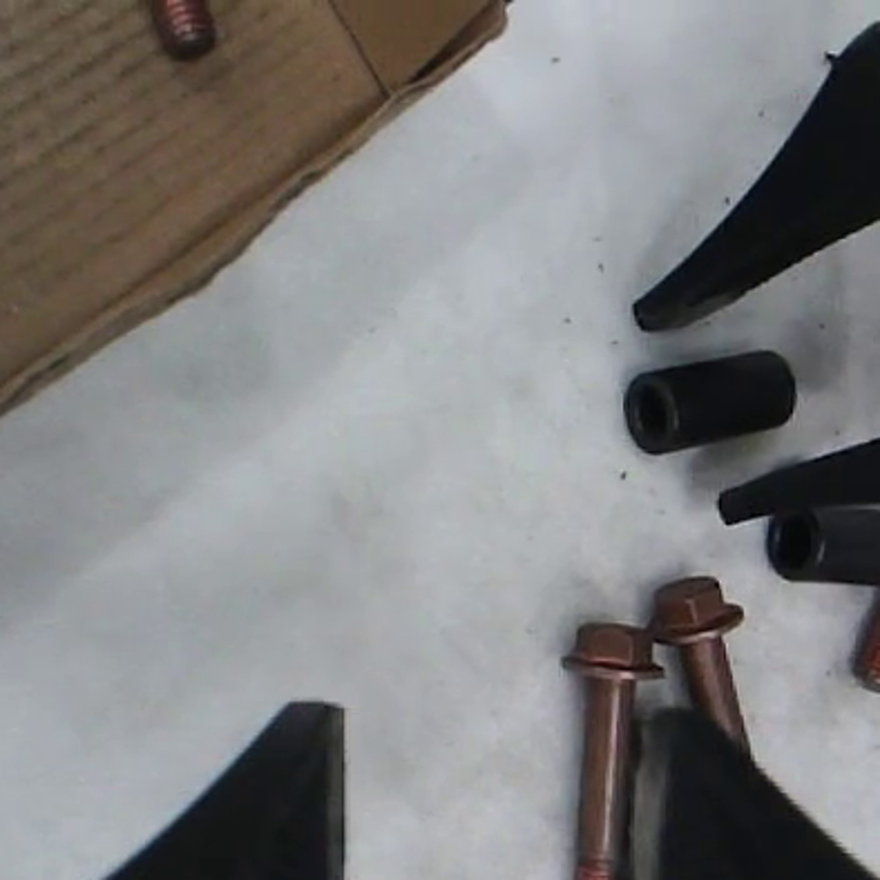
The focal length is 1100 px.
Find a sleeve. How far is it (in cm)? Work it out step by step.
Pixel: (709, 403)
Edge pixels: (627, 419), (795, 382)
Span in pixels = sqrt((795 - 627)^2 + (419 - 382)^2) = 172 px
True span: about 3.8 cm
Depth = focal length * true span / span in pixels = 1100 * 3.8 / 172 = 24.3 cm
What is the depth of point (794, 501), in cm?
21.0
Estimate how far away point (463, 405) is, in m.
0.21
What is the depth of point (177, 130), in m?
0.19
